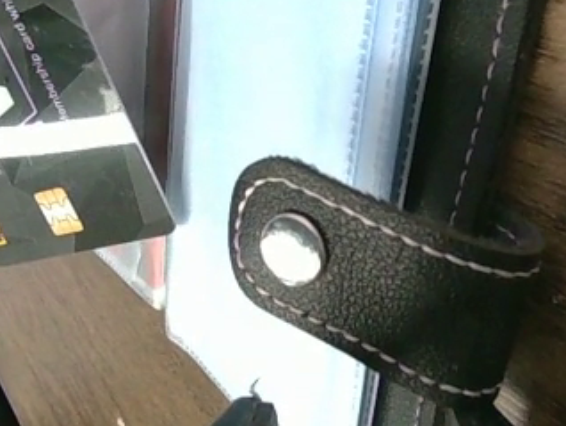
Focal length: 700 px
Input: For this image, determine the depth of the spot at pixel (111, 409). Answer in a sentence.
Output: The spot at pixel (111, 409) appears at a camera distance of 24.2 cm.
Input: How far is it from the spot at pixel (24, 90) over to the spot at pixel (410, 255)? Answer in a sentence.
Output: The vector from the spot at pixel (24, 90) to the spot at pixel (410, 255) has a length of 9.8 cm.
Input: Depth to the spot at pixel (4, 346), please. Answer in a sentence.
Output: Measured from the camera, the spot at pixel (4, 346) is 36.4 cm away.
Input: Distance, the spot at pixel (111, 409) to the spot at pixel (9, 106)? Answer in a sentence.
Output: The actual distance between the spot at pixel (111, 409) and the spot at pixel (9, 106) is close to 12.9 cm.
